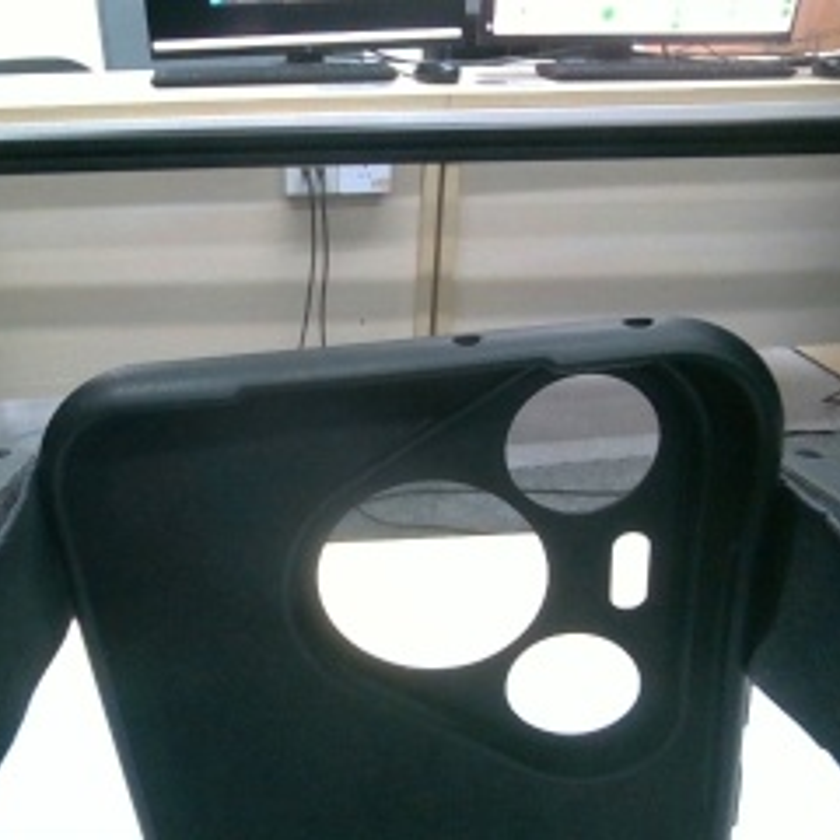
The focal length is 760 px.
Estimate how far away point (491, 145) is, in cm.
88.4
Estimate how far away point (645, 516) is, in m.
0.085
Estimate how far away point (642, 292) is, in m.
1.429
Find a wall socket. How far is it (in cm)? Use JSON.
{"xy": [355, 183], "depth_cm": 125.1}
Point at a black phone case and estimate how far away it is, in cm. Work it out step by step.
Pixel: (292, 740)
Endpoints: (75, 579), (764, 579)
Size in pixels = 764 - 75 = 689 px
Actual size ≈ 7.7 cm
Distance = focal length · actual size / size in pixels = 760 · 7.7 / 689 = 8.5 cm
